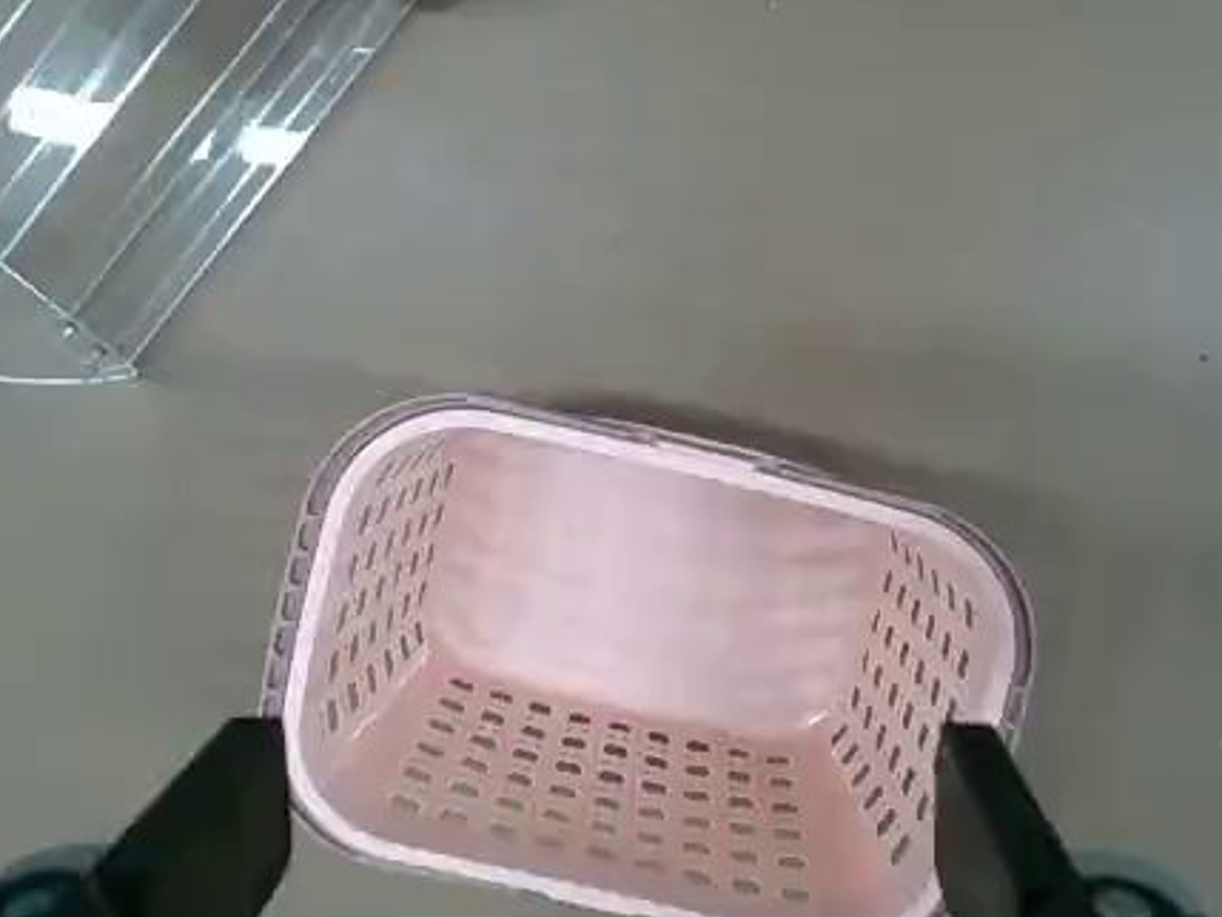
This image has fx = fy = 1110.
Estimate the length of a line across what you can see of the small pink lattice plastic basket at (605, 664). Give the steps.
Real span ≈ 19.2 cm
Opposite edges: (593, 907), (699, 444)
Span in pixels = √((699 - 593)² + (907 - 444)²) = 475 px
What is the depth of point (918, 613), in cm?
53.2
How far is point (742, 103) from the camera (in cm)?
59.3
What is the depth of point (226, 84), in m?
0.587
